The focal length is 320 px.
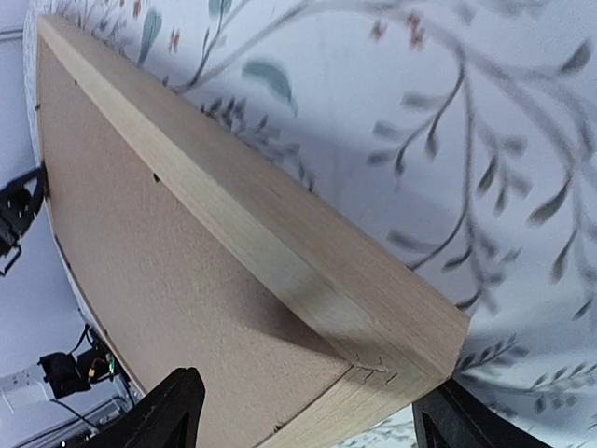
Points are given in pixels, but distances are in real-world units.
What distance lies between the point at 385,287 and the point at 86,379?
2.169 ft

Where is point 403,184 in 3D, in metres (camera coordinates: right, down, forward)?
(0.027, -0.010, 0.080)

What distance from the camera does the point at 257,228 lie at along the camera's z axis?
0.089m

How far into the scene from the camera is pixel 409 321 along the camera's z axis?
7.7 cm

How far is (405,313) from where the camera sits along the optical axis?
0.078 m

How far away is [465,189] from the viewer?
70mm

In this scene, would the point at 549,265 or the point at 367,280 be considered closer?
the point at 549,265

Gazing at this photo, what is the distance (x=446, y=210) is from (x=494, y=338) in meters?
0.040

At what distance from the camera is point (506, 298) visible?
0.229ft

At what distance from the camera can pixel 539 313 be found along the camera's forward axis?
0.065 metres

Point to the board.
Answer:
(158, 280)

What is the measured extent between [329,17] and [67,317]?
2.932ft

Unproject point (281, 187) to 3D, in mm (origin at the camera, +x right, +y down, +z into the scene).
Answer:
(-6, -11, 101)

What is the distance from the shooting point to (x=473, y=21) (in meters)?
0.055

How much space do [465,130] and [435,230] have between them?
27mm

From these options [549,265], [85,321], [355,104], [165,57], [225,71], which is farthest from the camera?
[85,321]

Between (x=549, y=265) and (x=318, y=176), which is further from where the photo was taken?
(x=318, y=176)

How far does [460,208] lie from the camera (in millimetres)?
72
